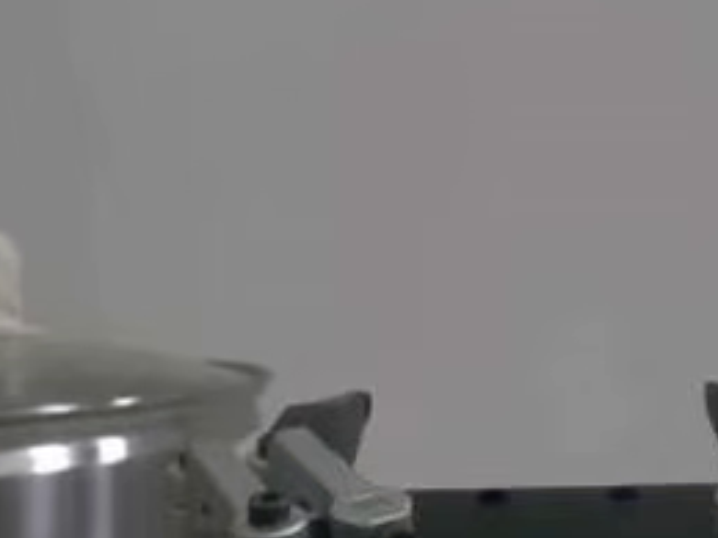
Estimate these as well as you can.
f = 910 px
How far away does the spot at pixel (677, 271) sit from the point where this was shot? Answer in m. around 0.655 metres
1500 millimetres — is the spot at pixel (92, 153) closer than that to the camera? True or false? true
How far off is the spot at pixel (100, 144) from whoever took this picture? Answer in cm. around 70.6 centimetres
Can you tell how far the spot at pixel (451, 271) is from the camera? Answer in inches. around 26.6 inches
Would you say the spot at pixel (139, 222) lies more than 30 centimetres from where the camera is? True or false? true
